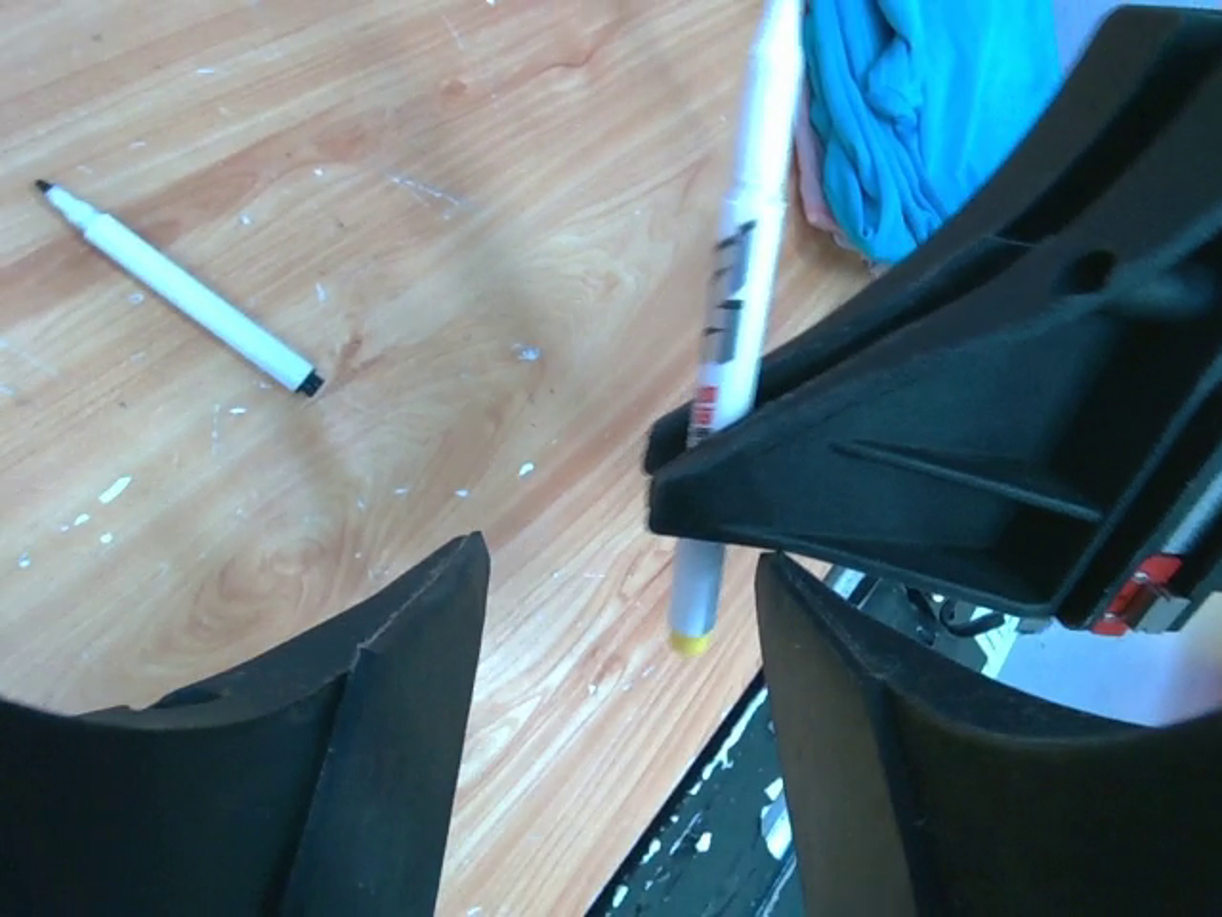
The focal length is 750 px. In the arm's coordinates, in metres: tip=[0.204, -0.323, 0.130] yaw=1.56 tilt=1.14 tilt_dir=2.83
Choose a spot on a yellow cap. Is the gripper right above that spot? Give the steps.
Yellow cap: pixel (690, 648)
Spot straight below the gripper: (428, 568)
Error right in the picture ~ 0.023 m
Error up in the picture ~ -0.018 m
Picture right, in the arm's axes = (cos(yaw), sin(yaw)) = (cos(1.56), sin(1.56)) = (0.011, 1.000)
Picture up, in the arm's axes = (-sin(yaw), cos(yaw)) = (-1.000, 0.011)
Move = error right * picture right + error up * picture up = 0.023 * (0.011, 1.000) + (-0.018) * (-1.000, 0.011) = (0.018, 0.023) m
Goal = tip + move = (0.204, -0.323) + (0.018, 0.023) = (0.222, -0.300) m
Distance to move = sqrt(0.018**2 + 0.023**2) = 0.029 m
Lined up (within 0.02 m)? 0.029 >= 0.02, so no
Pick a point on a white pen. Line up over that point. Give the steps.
White pen: pixel (100, 228)
Spot straight below the gripper: (428, 568)
Error right in the picture ~ -0.102 m
Error up in the picture ~ 0.086 m
Picture right, in the arm's axes = (cos(yaw), sin(yaw)) = (cos(1.56), sin(1.56)) = (0.011, 1.000)
Picture up, in the arm's axes = (-sin(yaw), cos(yaw)) = (-1.000, 0.011)
Move = error right * picture right + error up * picture up = -0.102 * (0.011, 1.000) + 0.086 * (-1.000, 0.011) = (-0.087, -0.101) m
Goal = tip + move = (0.204, -0.323) + (-0.087, -0.101) = (0.117, -0.424) m
Distance to move = sqrt((-0.087)**2 + (-0.101)**2) = 0.133 m
Lined up before moving (within 0.02 m)? 0.133 >= 0.02, so no
